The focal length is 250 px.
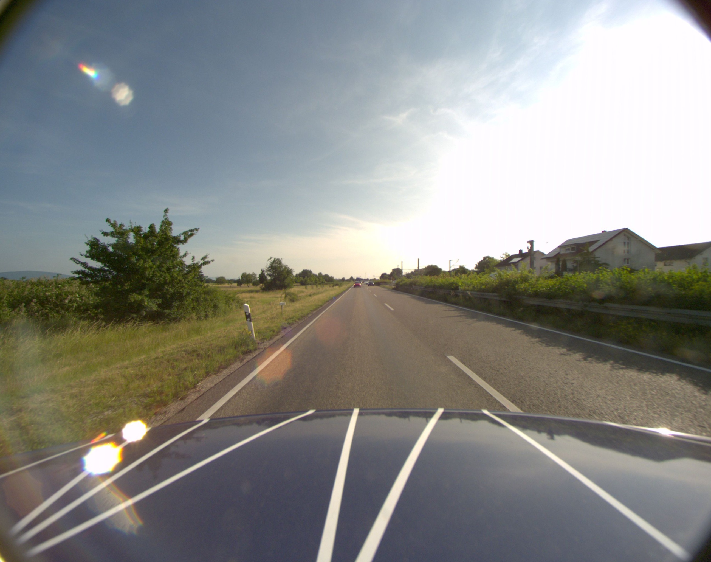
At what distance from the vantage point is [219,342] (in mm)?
7438

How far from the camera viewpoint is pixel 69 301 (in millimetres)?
15181

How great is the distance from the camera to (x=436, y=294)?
63.7 feet

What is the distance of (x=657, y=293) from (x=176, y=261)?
18138mm

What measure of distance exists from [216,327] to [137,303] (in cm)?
330

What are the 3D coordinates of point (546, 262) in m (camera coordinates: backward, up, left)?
(-65.03, 5.64, -49.26)

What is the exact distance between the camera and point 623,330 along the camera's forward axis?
5659 mm

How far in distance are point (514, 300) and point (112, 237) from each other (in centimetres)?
1888

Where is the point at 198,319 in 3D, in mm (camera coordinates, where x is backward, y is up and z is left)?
(-15442, -2202, 9806)

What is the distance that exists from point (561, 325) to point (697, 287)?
281 centimetres

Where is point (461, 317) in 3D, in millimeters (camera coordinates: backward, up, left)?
(-10606, -1419, -4449)

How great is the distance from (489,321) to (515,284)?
7.60 ft

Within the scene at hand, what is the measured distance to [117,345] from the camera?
998 centimetres

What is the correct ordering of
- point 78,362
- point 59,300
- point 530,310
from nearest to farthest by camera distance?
point 78,362
point 530,310
point 59,300

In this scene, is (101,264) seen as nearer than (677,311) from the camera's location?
No

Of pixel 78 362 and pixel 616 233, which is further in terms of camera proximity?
pixel 616 233

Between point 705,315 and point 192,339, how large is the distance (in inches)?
589

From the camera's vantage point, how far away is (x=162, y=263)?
1301cm

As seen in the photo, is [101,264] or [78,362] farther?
[101,264]

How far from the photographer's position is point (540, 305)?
29.3ft

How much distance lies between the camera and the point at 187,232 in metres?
13.9

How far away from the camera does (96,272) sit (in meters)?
12.2

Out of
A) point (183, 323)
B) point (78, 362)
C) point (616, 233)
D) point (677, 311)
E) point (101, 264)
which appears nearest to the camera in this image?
point (677, 311)
